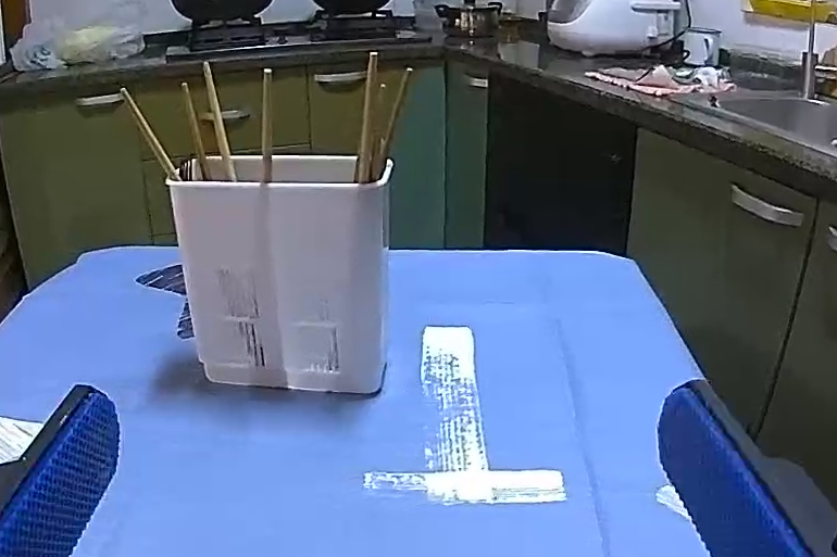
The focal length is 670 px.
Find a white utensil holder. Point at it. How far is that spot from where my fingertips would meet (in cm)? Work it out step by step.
Where the fingertips would meet: pixel (386, 396), depth ≈ 12.9 cm
White utensil holder: pixel (286, 262), depth ≈ 42.7 cm
Ahead = object depth − fingertip depth = 42.7 − 12.9 = 29.8 cm
Right of the fingertips ≈ -6.2 cm
Down from the fingertips ≈ -0.4 cm
Straight-line distance = √(ahead² + right² + down²) = √(29.8² + (-6.2)² + (-0.4)²) = 30.4 cm
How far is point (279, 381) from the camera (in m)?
0.468
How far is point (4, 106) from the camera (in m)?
1.575
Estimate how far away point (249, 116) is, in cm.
177.3
